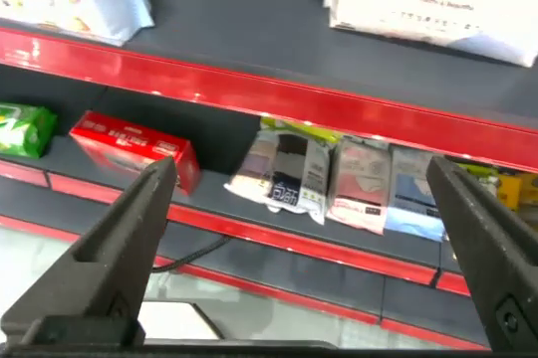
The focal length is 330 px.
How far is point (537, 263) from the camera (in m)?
0.079
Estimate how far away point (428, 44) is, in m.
0.342
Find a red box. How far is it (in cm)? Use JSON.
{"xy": [122, 144], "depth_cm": 62.7}
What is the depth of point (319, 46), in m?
0.339
